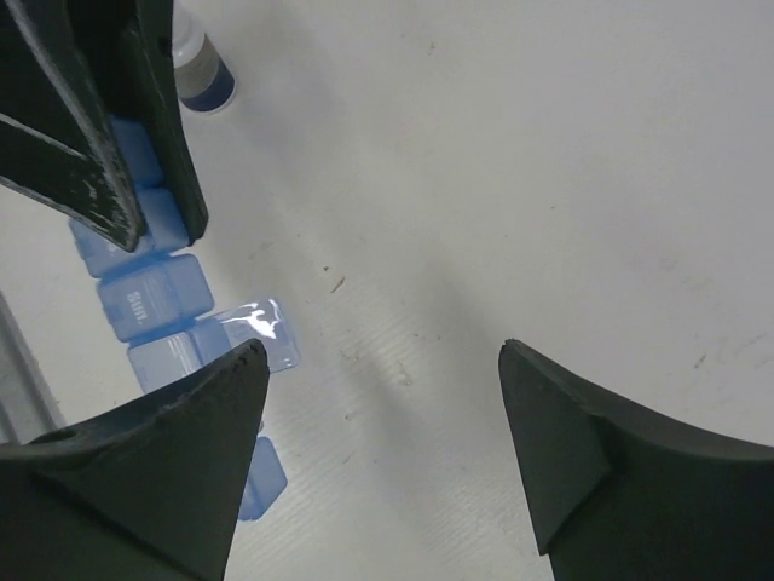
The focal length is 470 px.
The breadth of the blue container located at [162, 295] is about 2.5 centimetres.
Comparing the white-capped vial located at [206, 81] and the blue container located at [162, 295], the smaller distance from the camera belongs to the blue container.
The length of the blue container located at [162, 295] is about 4.2 centimetres.
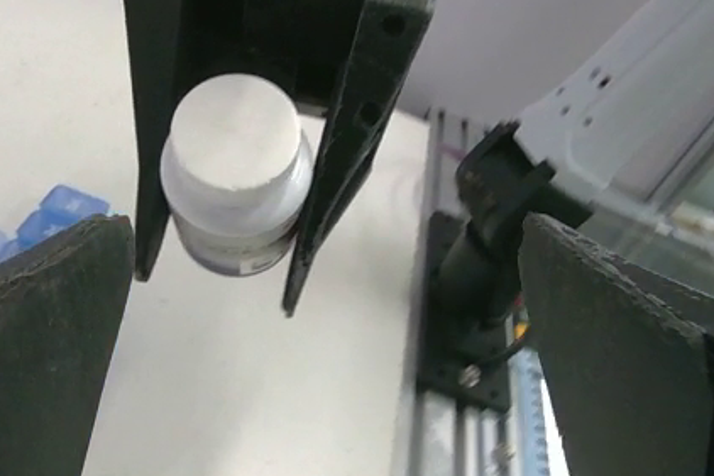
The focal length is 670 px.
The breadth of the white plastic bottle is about 4.8 centimetres.
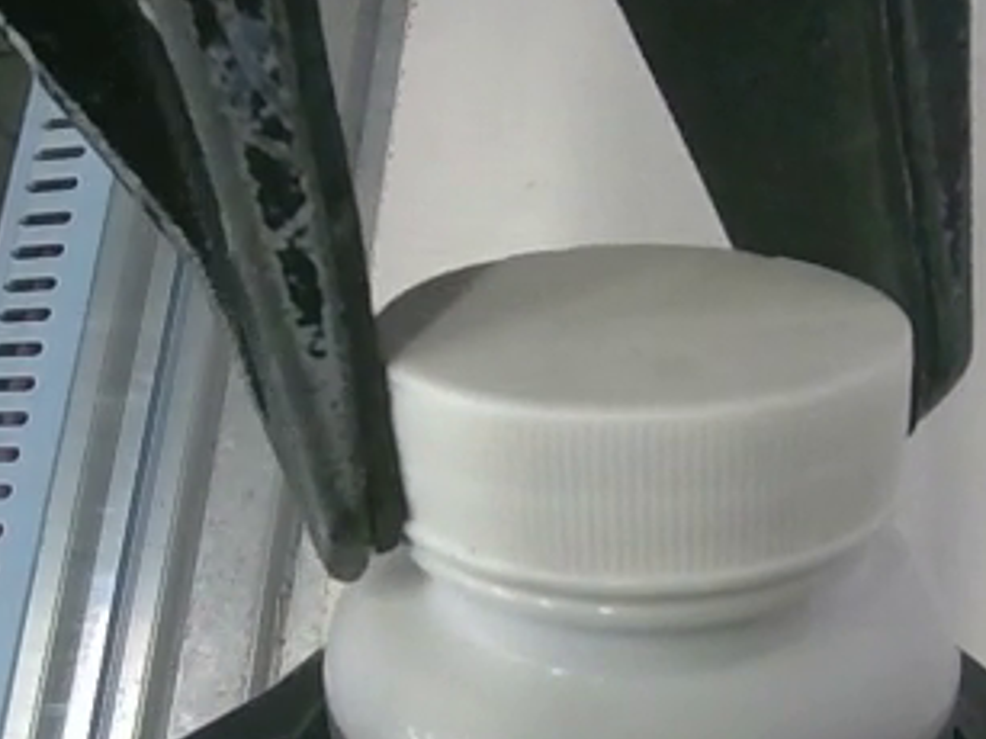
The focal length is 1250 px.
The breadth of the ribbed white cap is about 3.5 centimetres.
